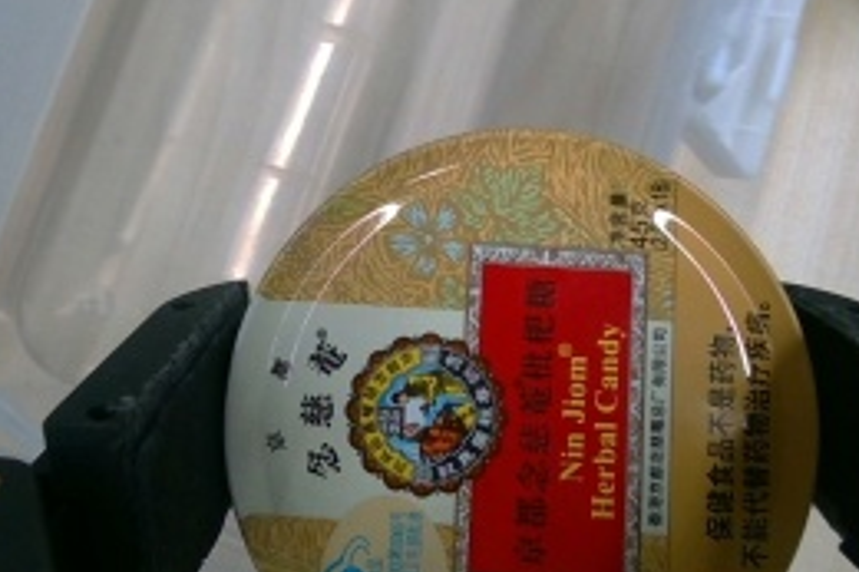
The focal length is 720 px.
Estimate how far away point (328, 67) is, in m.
0.260
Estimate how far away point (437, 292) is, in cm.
8.3
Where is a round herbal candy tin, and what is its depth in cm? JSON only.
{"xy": [520, 395], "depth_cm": 8.2}
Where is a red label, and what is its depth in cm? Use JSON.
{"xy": [550, 514], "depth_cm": 8.1}
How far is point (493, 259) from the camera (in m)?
0.083
